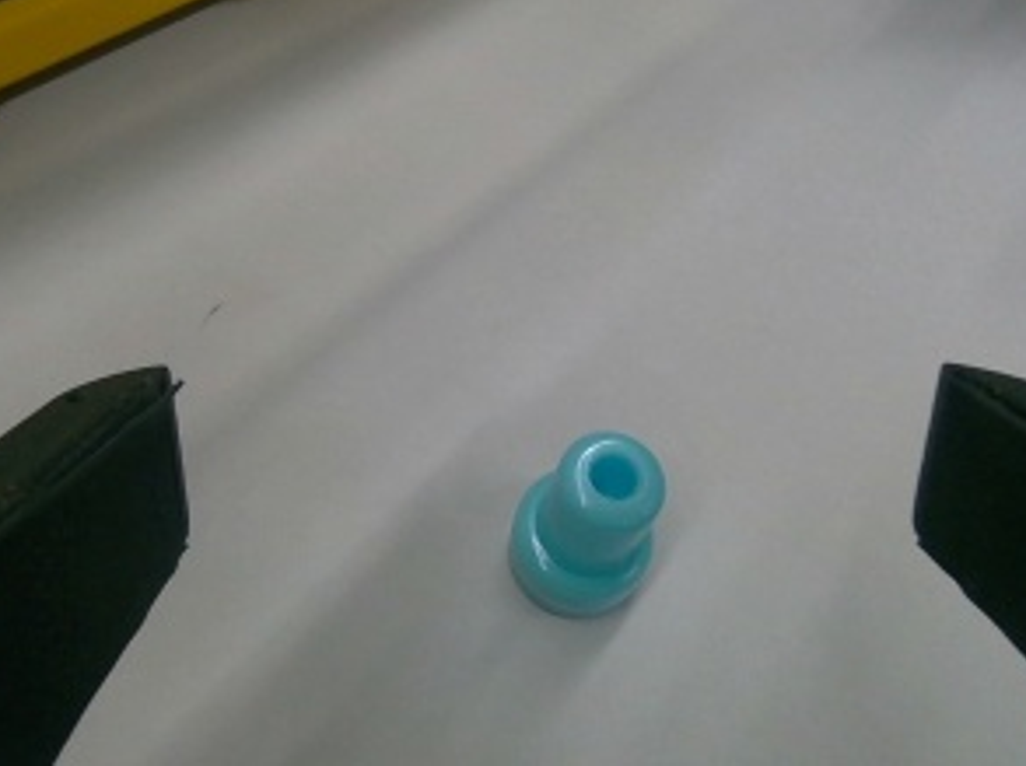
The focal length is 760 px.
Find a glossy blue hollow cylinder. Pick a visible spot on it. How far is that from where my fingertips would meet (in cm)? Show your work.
Where the fingertips would meet: at (534, 397), depth: about 11.4 cm
Glossy blue hollow cylinder: at (590, 508), depth: about 11.9 cm
Forward = object depth - fingertip depth = 11.9 - 11.4 = 0.5 cm
Right of the fingertips: about 0.9 cm
Down from the fingertips: about 1.8 cm
Total distance = sqrt(forward^2 + right^2 + down^2) = sqrt(0.5^2 + 0.9^2 + 1.8^2) = 2.1 cm
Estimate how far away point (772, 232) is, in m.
0.207
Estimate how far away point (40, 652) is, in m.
0.064
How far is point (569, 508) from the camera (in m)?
0.121
